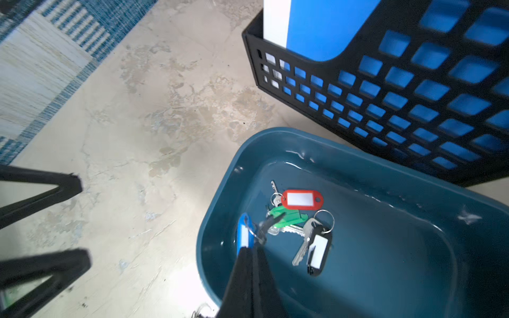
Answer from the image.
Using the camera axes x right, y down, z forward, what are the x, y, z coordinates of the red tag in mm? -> 55, 48, 219
